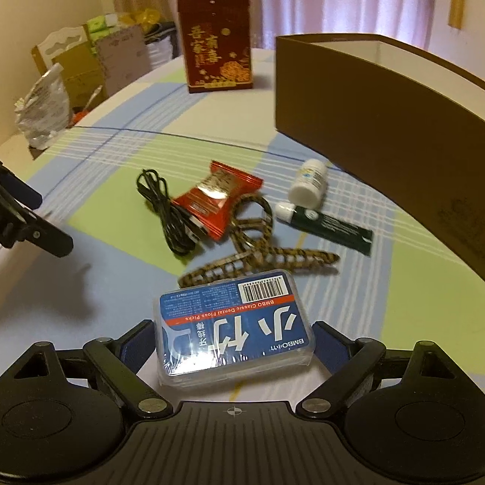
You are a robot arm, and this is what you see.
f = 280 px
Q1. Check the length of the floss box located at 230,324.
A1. 7.2 cm

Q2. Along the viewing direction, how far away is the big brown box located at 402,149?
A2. 19.0 cm

